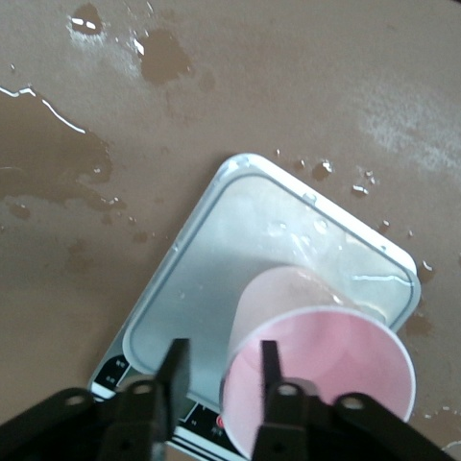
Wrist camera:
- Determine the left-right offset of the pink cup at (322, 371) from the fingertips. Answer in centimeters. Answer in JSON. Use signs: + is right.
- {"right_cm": 5}
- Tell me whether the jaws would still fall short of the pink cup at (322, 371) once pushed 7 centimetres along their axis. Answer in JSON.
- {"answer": false}
